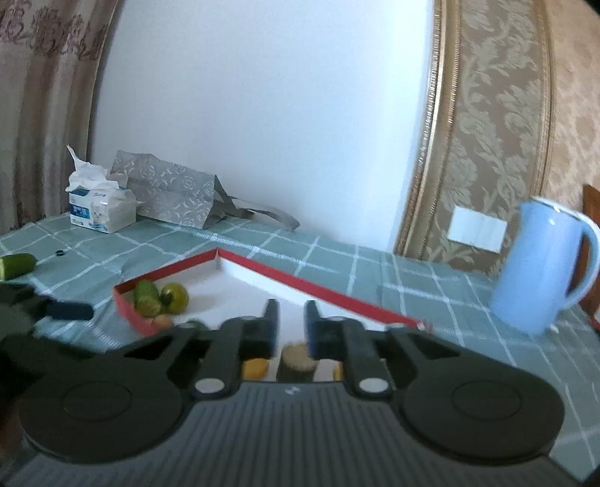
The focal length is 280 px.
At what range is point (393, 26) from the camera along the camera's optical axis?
60.0 centimetres

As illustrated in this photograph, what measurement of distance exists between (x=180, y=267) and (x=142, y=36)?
3.437ft

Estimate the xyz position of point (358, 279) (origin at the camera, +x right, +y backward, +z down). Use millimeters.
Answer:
(115, -476, 71)

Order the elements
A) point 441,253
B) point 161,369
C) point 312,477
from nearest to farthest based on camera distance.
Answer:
point 312,477, point 161,369, point 441,253

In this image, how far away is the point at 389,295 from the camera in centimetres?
43.7

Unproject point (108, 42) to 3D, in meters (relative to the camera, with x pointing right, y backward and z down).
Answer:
(-0.804, -0.791, -0.863)

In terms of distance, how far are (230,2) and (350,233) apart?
887 mm

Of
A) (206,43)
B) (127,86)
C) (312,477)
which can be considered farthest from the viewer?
(127,86)

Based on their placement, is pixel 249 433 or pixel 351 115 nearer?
pixel 249 433

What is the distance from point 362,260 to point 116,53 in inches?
49.56

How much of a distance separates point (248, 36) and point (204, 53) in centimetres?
16.1

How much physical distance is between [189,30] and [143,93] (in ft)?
0.961

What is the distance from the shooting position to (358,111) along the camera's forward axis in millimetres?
706

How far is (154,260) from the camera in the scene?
1.343 ft

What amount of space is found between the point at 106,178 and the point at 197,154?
0.423m

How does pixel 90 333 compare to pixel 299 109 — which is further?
pixel 299 109

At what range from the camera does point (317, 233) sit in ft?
2.712

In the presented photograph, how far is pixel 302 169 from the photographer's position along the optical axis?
788 millimetres

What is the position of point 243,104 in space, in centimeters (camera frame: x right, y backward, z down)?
(-14.9, -77.5, -41.0)

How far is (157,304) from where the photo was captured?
0.270 meters

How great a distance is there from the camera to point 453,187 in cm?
61.4

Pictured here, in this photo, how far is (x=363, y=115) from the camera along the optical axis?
70.5cm

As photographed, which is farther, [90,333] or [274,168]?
[274,168]
